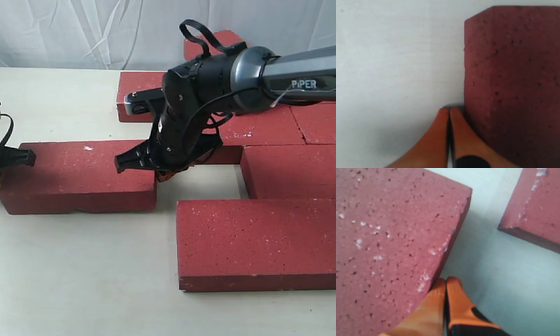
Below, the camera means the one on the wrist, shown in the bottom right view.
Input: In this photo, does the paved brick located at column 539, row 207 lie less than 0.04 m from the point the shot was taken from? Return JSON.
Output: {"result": false}
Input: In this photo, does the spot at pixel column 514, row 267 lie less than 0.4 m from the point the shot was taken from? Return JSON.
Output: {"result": true}
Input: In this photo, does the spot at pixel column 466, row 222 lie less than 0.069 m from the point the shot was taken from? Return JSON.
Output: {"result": false}
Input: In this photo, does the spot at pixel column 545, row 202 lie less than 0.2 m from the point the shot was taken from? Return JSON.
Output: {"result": true}
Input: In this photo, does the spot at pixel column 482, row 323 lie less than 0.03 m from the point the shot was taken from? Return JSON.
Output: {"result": false}
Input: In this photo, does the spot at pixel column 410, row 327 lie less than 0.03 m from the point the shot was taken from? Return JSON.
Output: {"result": false}
